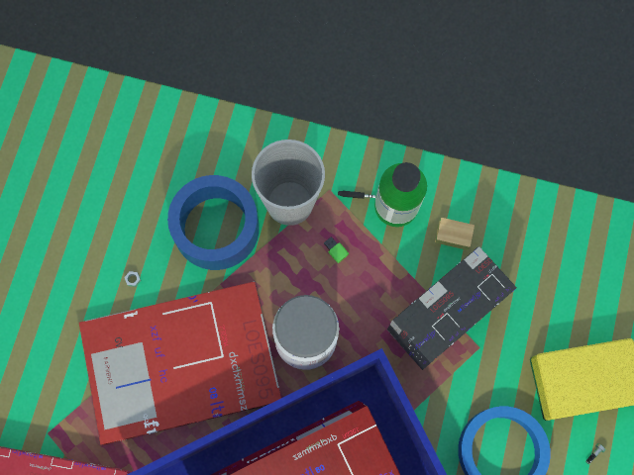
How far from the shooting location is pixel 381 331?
1.057m

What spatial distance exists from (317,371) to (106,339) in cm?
24.6

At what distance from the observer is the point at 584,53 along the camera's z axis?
81.05 inches

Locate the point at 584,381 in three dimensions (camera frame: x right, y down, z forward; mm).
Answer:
(300, 162, 1011)

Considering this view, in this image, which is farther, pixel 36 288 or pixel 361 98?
pixel 361 98

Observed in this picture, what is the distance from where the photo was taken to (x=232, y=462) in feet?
3.329

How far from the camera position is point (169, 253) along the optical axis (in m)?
1.078

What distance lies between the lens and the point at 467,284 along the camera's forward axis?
0.997 m

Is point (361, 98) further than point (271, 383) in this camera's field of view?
Yes

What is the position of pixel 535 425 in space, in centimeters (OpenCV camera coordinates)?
(24.5, 21.0, 101.0)

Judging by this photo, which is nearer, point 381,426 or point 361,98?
point 381,426

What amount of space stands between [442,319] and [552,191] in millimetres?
240

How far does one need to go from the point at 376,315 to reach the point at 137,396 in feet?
0.955

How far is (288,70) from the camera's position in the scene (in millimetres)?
2039

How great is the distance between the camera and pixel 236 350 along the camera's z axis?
1.035 metres

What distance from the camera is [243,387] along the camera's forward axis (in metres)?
1.024

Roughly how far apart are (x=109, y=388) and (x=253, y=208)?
0.859 feet
